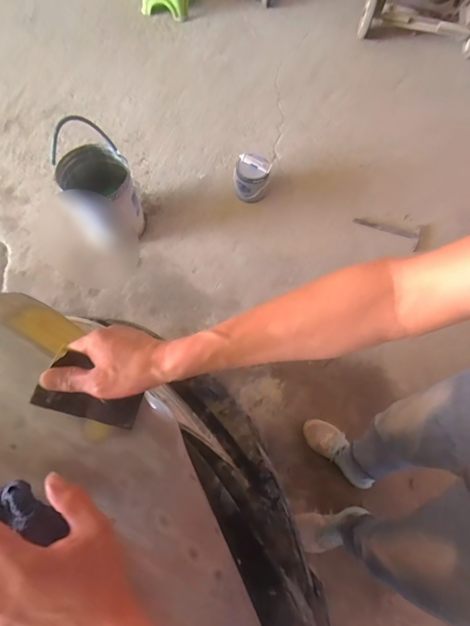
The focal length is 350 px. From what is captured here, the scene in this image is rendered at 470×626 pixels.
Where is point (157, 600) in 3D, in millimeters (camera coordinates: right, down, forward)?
(-74, 276, 336)

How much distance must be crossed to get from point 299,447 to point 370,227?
1125mm

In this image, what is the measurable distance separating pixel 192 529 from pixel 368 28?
2.86 m

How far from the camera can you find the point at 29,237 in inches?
65.86

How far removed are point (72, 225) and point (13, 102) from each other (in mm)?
948

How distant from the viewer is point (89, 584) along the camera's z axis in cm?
27.5

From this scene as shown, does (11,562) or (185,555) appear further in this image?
(185,555)

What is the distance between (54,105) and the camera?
203.0cm

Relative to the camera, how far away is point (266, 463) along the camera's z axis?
807mm

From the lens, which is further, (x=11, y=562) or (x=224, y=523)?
(x=224, y=523)

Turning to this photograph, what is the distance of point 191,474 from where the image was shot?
0.42 metres

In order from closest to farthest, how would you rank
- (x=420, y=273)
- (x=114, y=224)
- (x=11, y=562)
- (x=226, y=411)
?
(x=11, y=562)
(x=420, y=273)
(x=226, y=411)
(x=114, y=224)

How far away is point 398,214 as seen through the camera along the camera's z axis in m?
1.87

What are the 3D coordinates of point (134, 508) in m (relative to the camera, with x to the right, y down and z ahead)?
(-0.110, 0.213, 0.380)

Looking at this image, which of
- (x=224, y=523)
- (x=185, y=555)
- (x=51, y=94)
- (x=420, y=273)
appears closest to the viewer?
(x=420, y=273)

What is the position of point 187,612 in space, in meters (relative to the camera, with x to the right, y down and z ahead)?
(-0.046, 0.291, 0.340)

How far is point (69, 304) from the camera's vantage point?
1.53 metres

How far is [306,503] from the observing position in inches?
51.40

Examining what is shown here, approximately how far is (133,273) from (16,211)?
0.70 m

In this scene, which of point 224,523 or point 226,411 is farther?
point 226,411

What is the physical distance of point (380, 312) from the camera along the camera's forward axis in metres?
0.35

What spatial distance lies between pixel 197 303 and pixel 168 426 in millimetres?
1222

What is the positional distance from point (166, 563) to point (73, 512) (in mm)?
122
